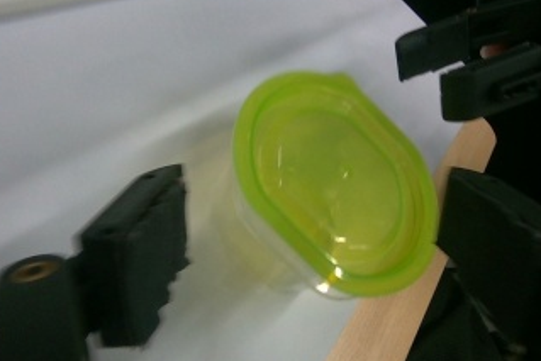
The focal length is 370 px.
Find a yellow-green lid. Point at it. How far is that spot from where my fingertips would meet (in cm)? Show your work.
Where the fingertips would meet: pixel (313, 199), depth ≈ 11.2 cm
Yellow-green lid: pixel (336, 182), depth ≈ 15.3 cm
Ahead = object depth − fingertip depth = 15.3 − 11.2 = 4.1 cm
Right of the fingertips ≈ 1.4 cm
Down from the fingertips ≈ -0.5 cm
Total distance = √(ahead² + right² + down²) = √(4.1² + 1.4² + (-0.5)²) = 4.4 cm
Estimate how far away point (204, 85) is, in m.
0.221
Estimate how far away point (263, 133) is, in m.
0.144
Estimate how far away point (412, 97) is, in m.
0.347
